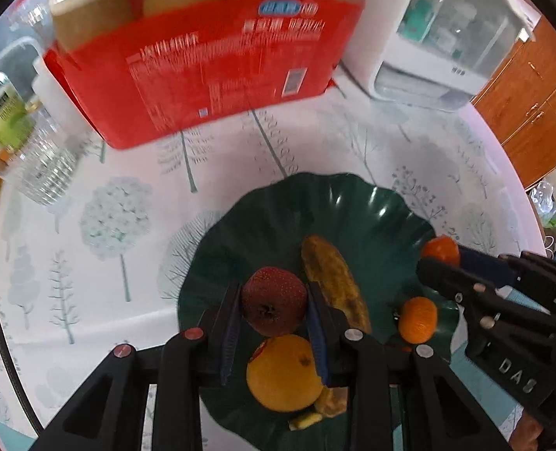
Out of the point at x=341, y=151 and the point at x=163, y=270, closest to the camera is the point at x=163, y=270.
The point at x=257, y=203 appears at a camera distance of 18.5 cm.
The camera sees the point at x=341, y=193 at a depth of 20.2 cm.
Of the point at x=216, y=413 and the point at x=353, y=74, the one nearer the lens is the point at x=216, y=413.
From the lens, the point at x=345, y=321 is about 8.7 cm away.
